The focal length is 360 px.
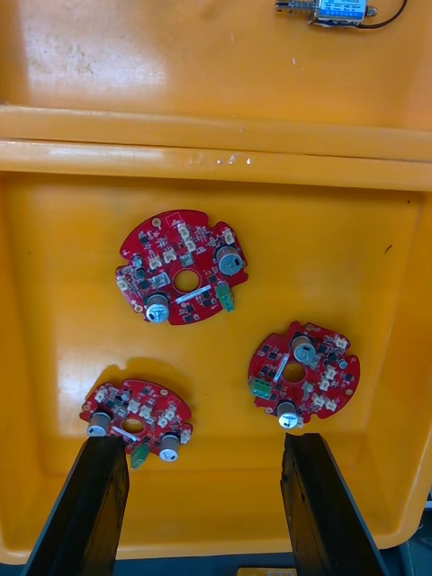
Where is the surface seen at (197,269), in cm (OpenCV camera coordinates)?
(-0.7, -0.7, 25.7)

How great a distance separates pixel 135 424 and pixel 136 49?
0.923 ft

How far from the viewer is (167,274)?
10.06 inches

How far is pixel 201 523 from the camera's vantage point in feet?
0.94

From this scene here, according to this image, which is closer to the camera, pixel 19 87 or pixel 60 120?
pixel 60 120

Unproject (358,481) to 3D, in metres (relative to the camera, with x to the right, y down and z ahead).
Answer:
(0.142, 0.190, 0.329)

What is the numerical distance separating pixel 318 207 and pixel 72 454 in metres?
0.30

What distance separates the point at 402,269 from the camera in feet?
0.91

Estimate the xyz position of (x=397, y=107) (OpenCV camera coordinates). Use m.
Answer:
(0.129, -0.117, 0.237)

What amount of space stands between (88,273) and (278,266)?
0.14 m

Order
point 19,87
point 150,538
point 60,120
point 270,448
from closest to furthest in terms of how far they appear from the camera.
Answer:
1. point 60,120
2. point 19,87
3. point 150,538
4. point 270,448

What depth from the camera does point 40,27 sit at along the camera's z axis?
0.680 feet

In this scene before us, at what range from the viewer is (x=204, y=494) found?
31.3 cm

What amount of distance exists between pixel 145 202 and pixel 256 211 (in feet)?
0.26

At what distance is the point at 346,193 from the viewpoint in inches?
9.98

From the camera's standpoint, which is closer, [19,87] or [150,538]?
[19,87]

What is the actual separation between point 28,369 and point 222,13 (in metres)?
0.29

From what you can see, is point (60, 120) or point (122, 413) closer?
point (60, 120)

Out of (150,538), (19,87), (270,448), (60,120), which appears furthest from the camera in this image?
(270,448)

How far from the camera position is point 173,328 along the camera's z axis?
28.1cm

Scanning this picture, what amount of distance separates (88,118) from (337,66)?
164mm

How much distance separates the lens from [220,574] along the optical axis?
372 millimetres

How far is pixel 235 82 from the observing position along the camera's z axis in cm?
22.5
